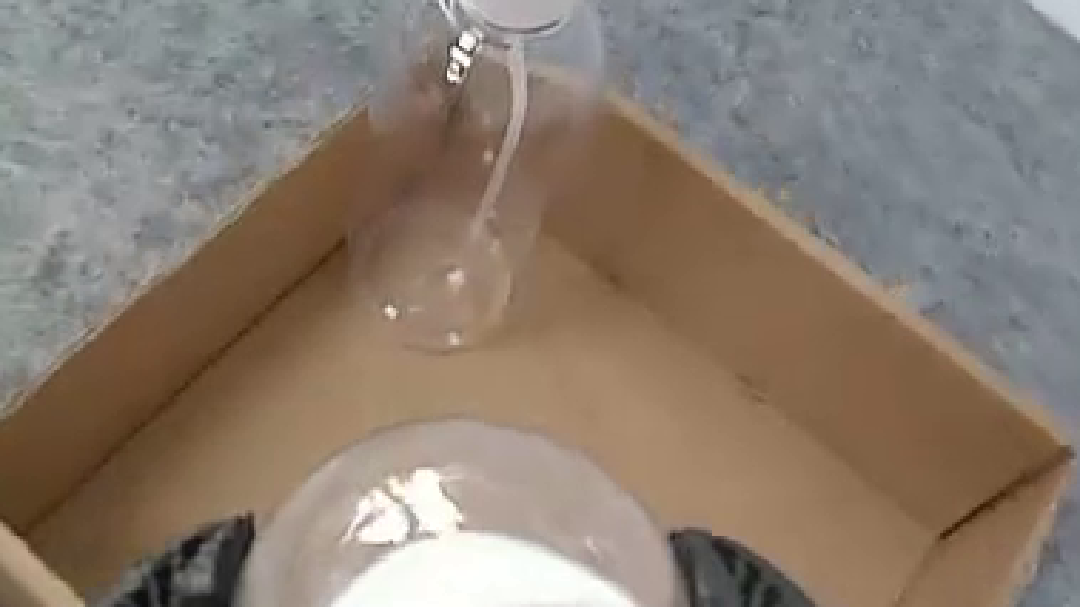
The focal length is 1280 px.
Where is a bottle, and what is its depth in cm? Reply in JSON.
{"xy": [488, 101], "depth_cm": 22.1}
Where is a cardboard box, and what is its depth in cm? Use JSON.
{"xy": [691, 337], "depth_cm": 31.6}
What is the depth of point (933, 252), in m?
0.35
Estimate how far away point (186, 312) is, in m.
0.26
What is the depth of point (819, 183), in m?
0.35
